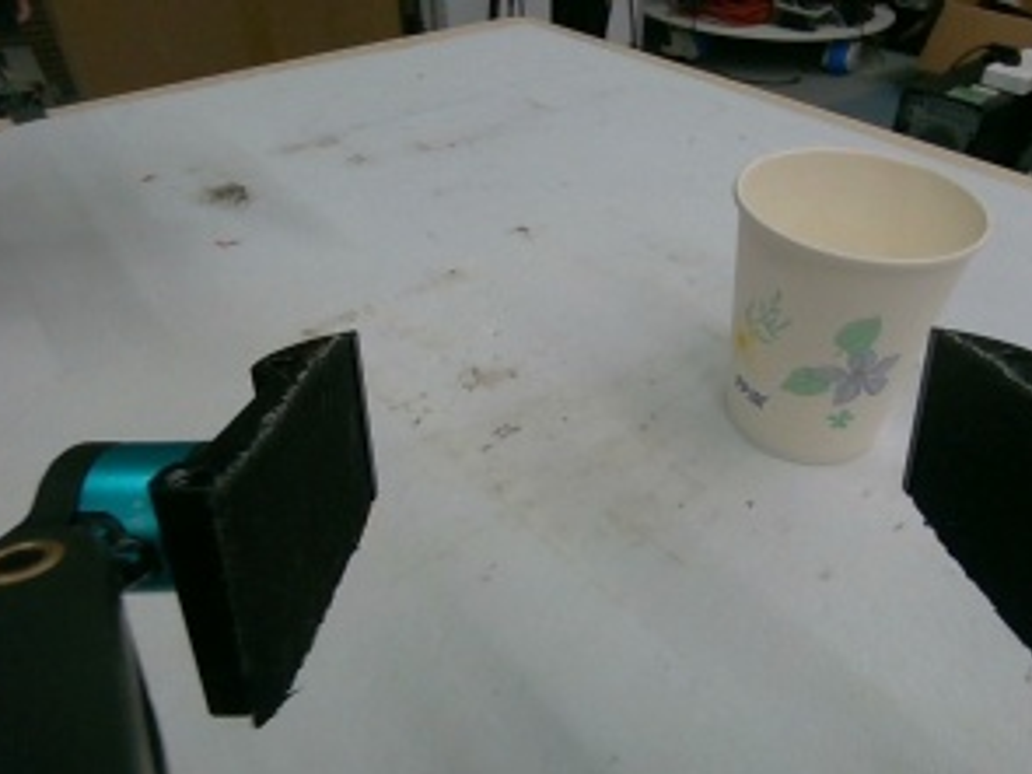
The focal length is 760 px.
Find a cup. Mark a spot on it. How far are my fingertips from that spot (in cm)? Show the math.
Where the fingertips would meet: at (641, 463), depth ≈ 11.2 cm
Cup: at (893, 208), depth ≈ 24.1 cm
Forward = object depth − fingertip depth = 24.1 − 11.2 = 12.9 cm
Right of the fingertips ≈ 9.1 cm
Down from the fingertips ≈ -7.3 cm
Straight-line distance = √(forward² + right² + down²) = √(12.9² + 9.1² + (-7.3)²) = 17.4 cm
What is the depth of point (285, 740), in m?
0.175
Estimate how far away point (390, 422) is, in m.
0.259
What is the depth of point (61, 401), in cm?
26.5
